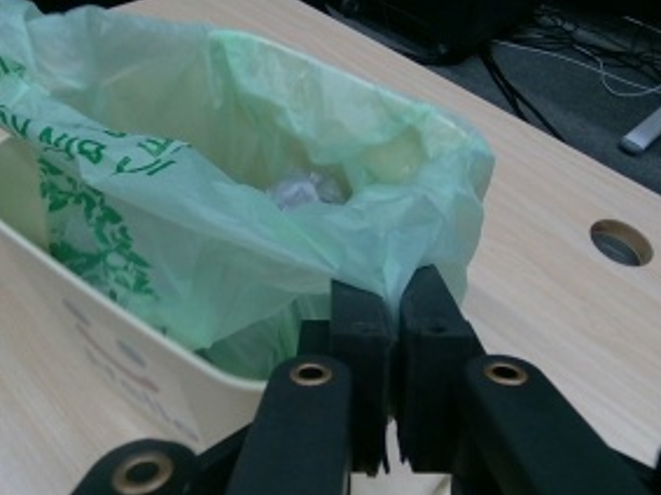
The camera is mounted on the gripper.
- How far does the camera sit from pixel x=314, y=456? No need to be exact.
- 2 inches
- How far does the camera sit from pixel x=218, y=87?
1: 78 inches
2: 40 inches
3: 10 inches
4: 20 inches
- 3
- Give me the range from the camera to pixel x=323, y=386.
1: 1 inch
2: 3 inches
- 2
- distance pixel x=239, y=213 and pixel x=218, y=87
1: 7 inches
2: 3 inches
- 1
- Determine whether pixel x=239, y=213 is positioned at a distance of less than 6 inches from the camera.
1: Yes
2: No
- 1
